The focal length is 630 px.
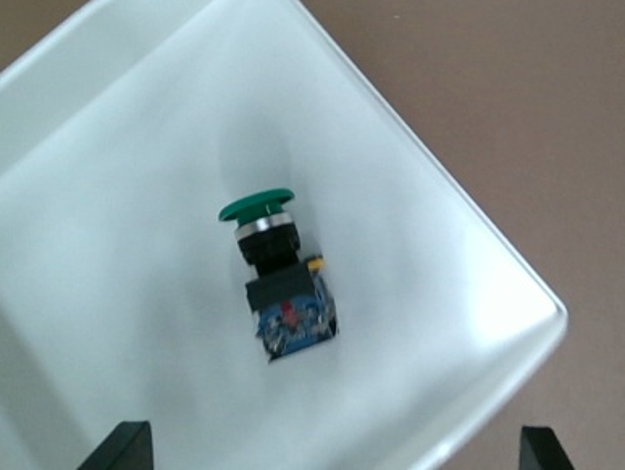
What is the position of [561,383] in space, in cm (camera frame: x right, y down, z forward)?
(15.0, 9.0, 36.5)

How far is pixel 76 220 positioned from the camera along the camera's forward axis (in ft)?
1.211

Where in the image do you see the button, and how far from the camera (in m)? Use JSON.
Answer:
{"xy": [278, 268], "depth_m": 0.312}

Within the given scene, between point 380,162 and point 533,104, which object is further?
point 533,104

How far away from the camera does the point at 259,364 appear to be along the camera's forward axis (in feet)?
1.114

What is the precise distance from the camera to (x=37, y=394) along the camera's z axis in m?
0.362

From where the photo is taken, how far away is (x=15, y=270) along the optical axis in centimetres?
37.4

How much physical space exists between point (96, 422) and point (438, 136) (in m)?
0.259

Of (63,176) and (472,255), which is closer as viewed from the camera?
(472,255)

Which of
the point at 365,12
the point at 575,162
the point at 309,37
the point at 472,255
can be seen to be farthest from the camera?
the point at 365,12

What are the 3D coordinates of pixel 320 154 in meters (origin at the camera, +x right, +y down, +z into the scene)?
(0.005, -0.044, 0.340)

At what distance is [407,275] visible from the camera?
0.326 metres

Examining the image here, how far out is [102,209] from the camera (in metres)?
0.366

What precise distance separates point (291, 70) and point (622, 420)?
0.922 feet

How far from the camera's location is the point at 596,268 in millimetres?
364

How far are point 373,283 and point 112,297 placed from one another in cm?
14.6

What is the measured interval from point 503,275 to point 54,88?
259 millimetres

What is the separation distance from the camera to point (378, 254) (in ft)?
1.082
